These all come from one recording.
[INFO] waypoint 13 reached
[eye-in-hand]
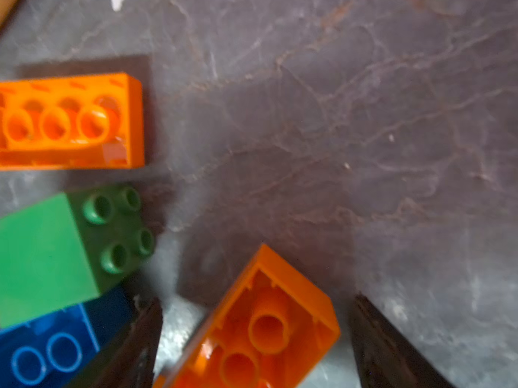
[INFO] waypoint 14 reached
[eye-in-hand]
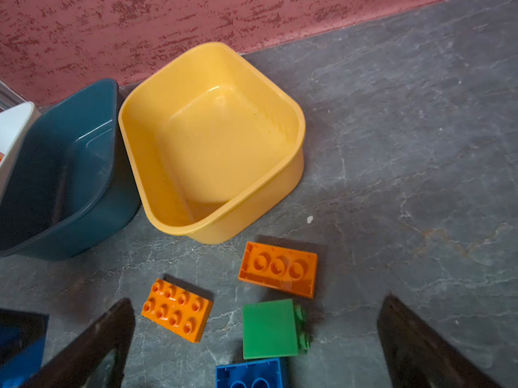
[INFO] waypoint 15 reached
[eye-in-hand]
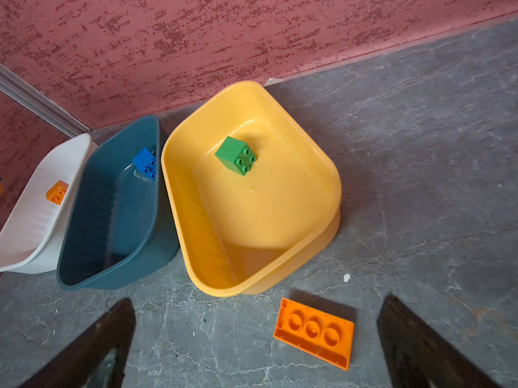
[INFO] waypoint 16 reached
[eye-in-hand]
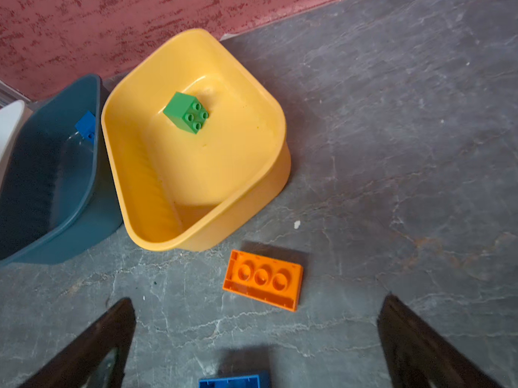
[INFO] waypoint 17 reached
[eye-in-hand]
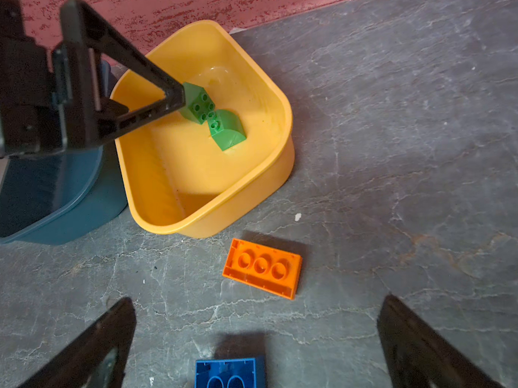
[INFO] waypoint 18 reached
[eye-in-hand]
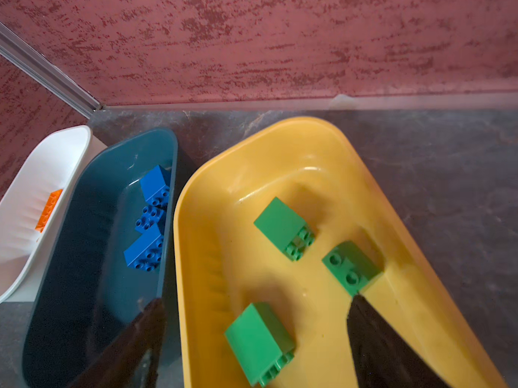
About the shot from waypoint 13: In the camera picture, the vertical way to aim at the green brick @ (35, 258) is up.
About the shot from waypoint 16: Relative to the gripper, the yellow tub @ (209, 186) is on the left.
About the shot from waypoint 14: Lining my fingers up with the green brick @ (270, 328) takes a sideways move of 14 millimeters right.
